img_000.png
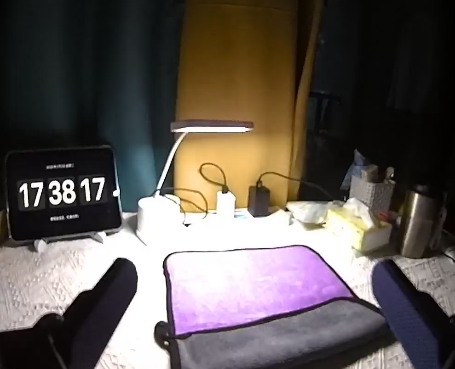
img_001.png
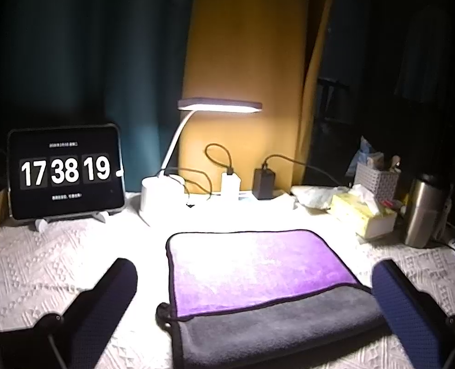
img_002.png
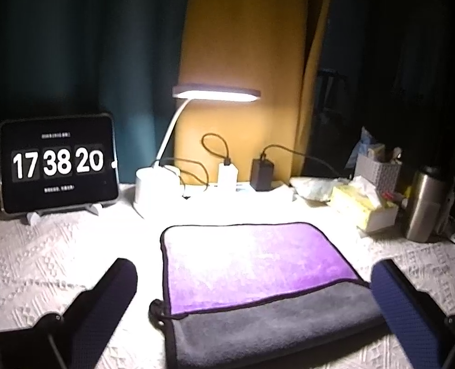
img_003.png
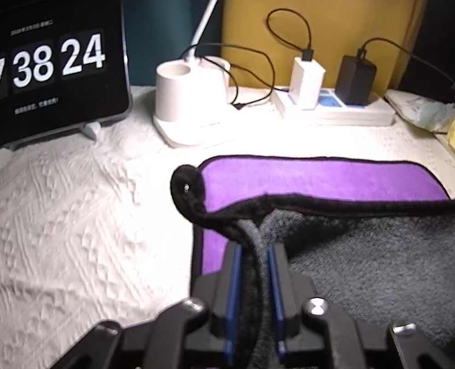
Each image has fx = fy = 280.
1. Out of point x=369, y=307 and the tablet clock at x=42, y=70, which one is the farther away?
tablet clock at x=42, y=70
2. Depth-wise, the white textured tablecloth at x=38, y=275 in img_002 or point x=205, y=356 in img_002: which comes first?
point x=205, y=356 in img_002
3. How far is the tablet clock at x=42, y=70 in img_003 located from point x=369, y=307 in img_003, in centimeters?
39.6
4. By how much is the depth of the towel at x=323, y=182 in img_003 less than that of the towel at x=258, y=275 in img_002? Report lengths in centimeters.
12.3
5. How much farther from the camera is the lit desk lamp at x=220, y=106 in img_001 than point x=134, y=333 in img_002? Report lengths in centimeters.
13.9
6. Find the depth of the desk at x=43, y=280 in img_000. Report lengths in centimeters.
38.2
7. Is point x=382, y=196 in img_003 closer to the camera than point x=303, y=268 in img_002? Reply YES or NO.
YES
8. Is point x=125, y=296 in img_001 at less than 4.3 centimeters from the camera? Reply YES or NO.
NO
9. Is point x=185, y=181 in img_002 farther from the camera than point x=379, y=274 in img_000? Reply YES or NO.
YES
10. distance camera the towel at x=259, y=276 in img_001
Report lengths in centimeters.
42.8
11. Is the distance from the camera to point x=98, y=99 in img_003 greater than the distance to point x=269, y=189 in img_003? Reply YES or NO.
YES
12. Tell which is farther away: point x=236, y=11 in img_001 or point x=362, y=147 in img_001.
point x=362, y=147 in img_001
